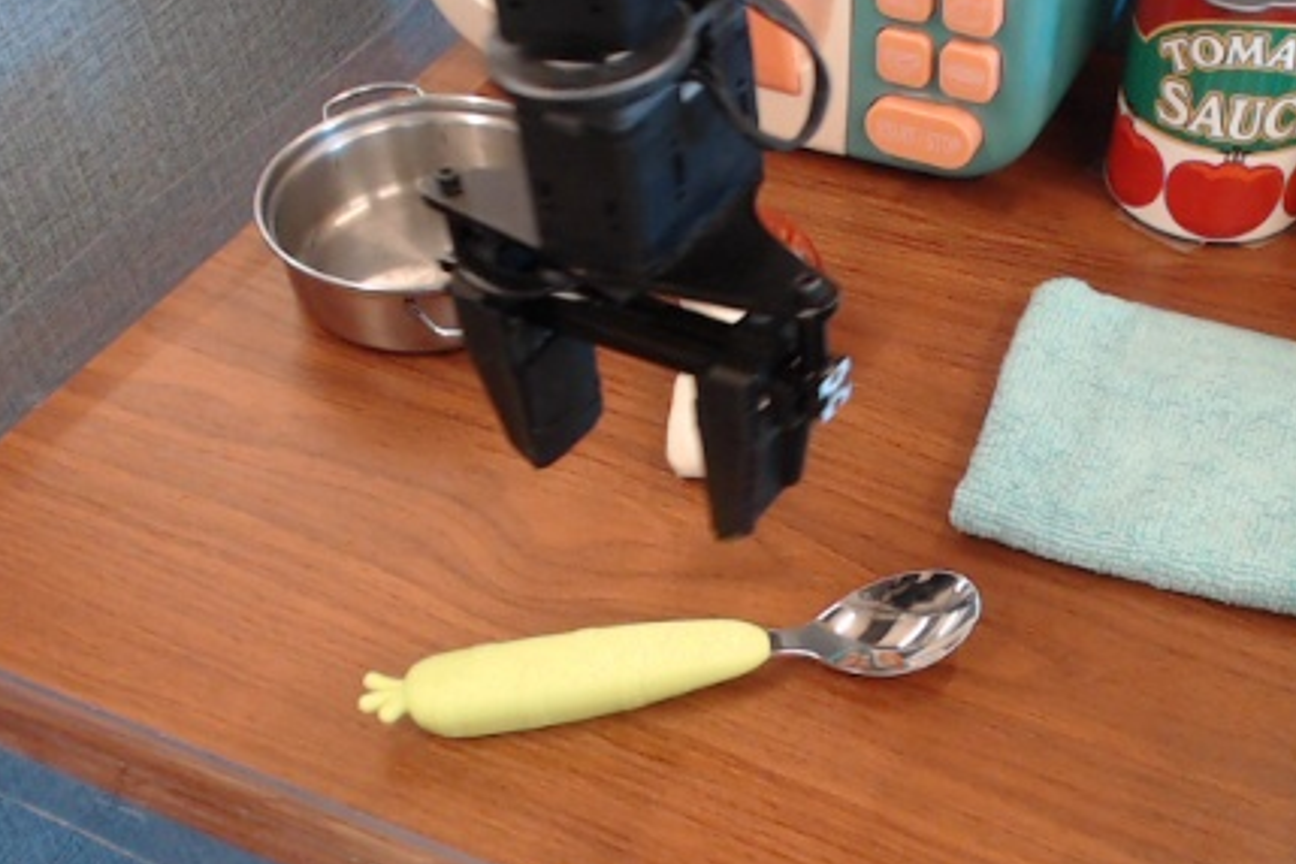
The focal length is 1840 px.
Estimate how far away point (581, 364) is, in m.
0.43
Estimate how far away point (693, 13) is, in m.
0.36
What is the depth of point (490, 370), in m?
0.41
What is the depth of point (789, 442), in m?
0.41
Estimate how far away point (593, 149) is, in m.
0.35
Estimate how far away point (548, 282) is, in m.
0.40
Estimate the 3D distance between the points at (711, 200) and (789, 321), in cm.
3.2
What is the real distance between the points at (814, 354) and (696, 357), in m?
0.03
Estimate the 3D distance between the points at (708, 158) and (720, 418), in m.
0.05
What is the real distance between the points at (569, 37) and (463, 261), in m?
0.08
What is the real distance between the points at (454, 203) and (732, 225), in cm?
6.3
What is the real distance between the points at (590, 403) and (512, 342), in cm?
3.7
